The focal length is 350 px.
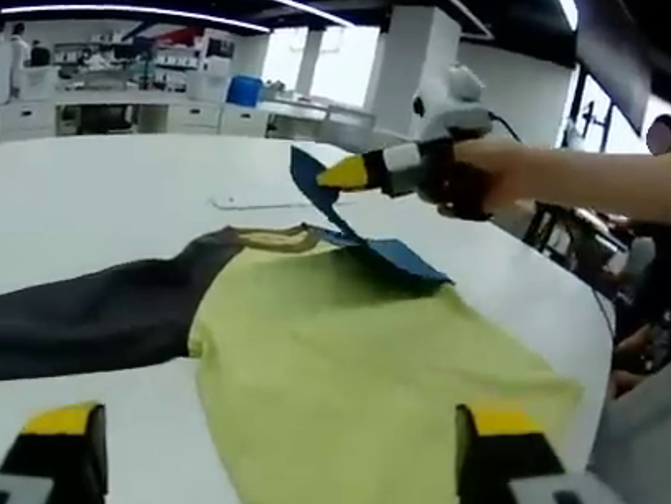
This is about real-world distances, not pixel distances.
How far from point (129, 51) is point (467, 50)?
577.0 cm

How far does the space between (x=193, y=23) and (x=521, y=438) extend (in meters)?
7.937

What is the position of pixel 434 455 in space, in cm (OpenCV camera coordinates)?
(7.8, 14.6, 21.7)

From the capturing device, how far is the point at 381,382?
27.3 centimetres

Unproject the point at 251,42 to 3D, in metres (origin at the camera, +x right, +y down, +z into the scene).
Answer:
(-1.633, -4.580, 6.390)

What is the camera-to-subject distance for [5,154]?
0.528 metres

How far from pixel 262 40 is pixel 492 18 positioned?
4.721m

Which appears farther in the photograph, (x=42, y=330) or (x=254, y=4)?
(x=254, y=4)

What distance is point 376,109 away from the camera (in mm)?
4699

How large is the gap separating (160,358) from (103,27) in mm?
7357

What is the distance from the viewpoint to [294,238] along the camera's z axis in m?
0.473

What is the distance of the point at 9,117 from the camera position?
4.153 feet

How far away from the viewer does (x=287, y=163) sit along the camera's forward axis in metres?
0.890

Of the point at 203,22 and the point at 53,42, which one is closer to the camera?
the point at 53,42

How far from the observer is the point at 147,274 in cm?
29.6

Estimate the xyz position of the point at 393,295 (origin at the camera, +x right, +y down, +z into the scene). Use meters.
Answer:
(0.069, 0.051, 0.407)

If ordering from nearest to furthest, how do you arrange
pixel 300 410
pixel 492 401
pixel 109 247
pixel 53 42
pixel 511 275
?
pixel 300 410 → pixel 492 401 → pixel 109 247 → pixel 511 275 → pixel 53 42

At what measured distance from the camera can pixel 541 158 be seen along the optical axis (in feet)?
0.920

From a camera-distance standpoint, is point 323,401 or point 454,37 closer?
point 323,401

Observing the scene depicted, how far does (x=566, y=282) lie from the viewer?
0.680m

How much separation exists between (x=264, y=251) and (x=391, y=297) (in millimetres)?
161

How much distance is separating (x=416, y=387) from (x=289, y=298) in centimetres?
15.2

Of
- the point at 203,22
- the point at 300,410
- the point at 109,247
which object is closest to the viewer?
the point at 300,410
